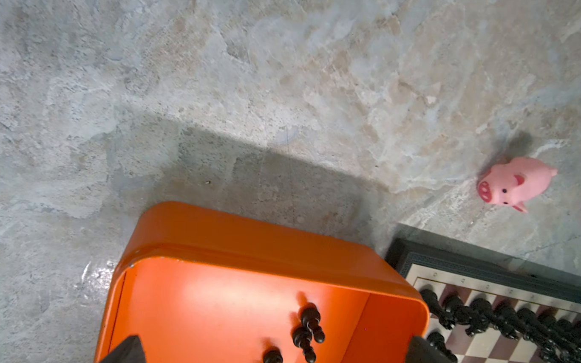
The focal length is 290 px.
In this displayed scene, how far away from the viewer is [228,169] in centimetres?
17.9

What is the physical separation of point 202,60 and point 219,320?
0.162 metres

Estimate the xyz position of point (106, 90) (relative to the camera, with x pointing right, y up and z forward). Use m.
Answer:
(-0.099, 0.045, 0.149)

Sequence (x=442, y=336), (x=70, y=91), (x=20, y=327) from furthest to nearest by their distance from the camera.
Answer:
(x=442, y=336)
(x=20, y=327)
(x=70, y=91)

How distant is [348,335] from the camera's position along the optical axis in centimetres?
24.1

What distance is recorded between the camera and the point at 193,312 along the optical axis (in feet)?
0.636

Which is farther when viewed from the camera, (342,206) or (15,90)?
(342,206)

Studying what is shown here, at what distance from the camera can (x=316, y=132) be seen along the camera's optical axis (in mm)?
190

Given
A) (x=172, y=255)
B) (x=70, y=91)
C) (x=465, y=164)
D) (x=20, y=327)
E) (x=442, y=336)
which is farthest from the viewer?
(x=442, y=336)

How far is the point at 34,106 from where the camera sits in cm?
14.1

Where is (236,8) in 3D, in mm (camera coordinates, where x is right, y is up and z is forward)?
(-30, 88, 157)

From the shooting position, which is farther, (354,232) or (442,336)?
(442,336)

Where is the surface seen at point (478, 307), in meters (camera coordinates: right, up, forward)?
(0.159, -0.100, 0.252)

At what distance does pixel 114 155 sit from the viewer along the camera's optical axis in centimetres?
15.8

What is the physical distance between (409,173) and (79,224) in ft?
0.732

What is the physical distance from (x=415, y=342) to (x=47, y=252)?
0.638ft

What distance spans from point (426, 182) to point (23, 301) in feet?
0.922

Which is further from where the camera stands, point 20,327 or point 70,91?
point 20,327

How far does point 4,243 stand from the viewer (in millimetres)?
152

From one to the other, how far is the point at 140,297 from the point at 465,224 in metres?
0.257

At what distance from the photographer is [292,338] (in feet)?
0.736

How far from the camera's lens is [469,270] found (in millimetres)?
245

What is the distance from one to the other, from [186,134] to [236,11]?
7.0 centimetres
